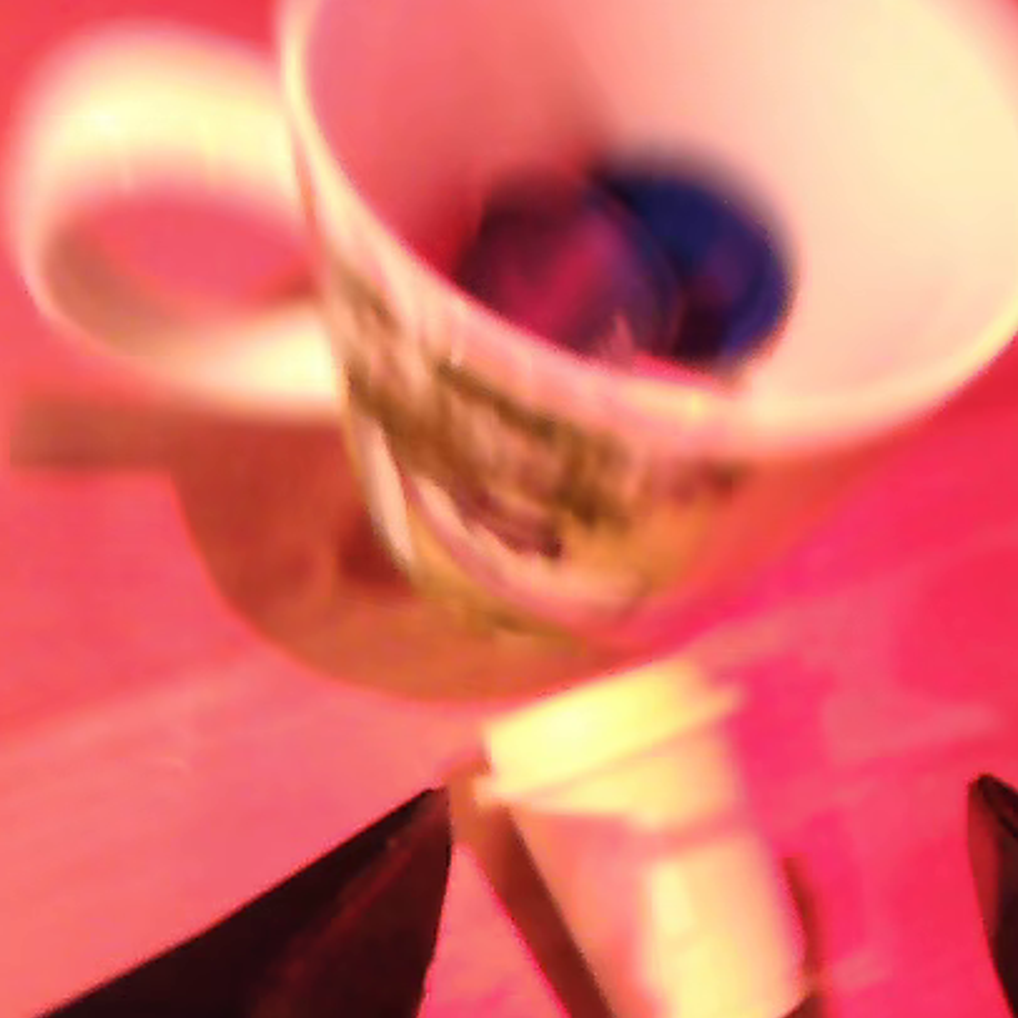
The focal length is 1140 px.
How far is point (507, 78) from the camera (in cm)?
14.9
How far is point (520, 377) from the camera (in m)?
0.099
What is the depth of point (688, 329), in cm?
17.8
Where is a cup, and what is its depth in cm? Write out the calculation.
Position in the image: (615, 776)
Edge pixels: (554, 901), (761, 832)
Size in the image = √((761 - 554)² + (901 - 832)²) = 218 px
Real size ≈ 2.7 cm
Depth = focal length × real size / size in the image = 1140 × 2.7 / 218 = 14.1 cm
